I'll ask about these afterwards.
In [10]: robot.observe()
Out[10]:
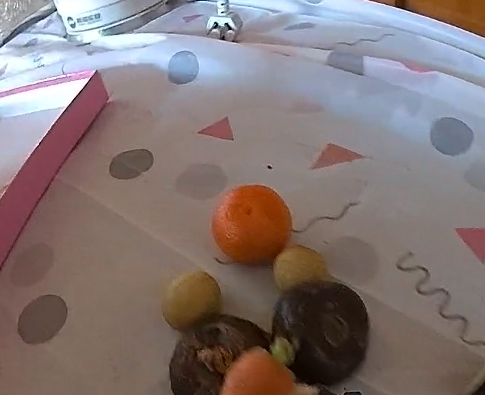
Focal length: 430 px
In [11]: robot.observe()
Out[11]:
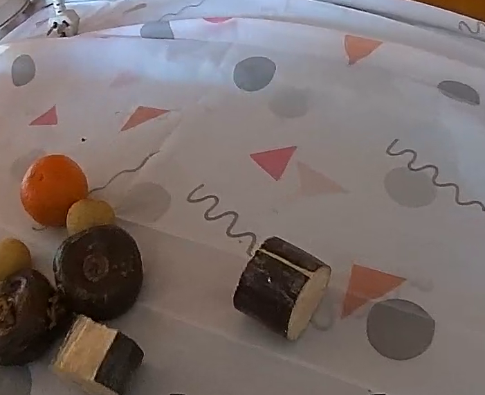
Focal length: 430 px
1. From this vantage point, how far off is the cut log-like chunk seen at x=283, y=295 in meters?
0.154 m.
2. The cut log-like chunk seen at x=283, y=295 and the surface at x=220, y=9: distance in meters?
0.303 m.
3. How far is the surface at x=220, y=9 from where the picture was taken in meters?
0.367 m.
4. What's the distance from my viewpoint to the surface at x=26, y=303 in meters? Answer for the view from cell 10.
0.213 m.
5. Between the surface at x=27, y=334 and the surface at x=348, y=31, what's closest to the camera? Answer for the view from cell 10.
The surface at x=27, y=334.
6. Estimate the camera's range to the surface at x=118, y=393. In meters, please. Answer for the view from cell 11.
0.149 m.
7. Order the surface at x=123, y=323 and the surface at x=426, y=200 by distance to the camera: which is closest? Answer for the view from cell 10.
The surface at x=123, y=323.
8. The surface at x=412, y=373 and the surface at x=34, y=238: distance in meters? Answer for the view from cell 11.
0.209 m.
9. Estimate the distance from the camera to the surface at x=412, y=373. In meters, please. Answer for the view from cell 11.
0.155 m.
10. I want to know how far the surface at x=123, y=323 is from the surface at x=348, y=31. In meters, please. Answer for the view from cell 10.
0.330 m.
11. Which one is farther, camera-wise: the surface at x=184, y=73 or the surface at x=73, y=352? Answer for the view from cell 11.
The surface at x=184, y=73.
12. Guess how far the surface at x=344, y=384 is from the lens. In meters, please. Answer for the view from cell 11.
0.156 m.
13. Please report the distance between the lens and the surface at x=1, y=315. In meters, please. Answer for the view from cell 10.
0.209 m.
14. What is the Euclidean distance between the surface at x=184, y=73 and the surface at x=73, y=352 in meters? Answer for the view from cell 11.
0.224 m.
